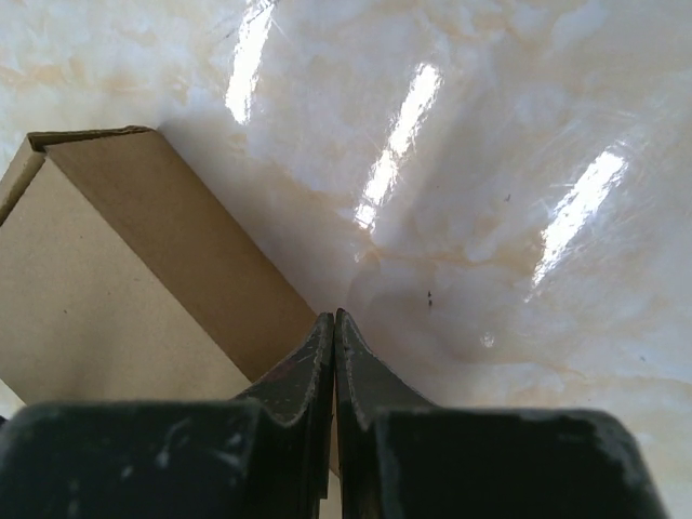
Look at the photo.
The spot at [541, 203] lies at roughly 13.1 cm from the camera.
Measured point to point, the spot at [676, 150] and the spot at [220, 217] are 14.7 cm apart.
Relative to the camera, the spot at [220, 217] is deeper than the spot at [344, 94] by 2.6 cm.
The distance from the spot at [411, 257] to the spot at [344, 94] is 6.0 cm.
Ranking the spot at [411, 257] and the spot at [676, 150] by depth, the farther comes out as the spot at [411, 257].
The camera is separated from the spot at [180, 133] by 16.1 cm.
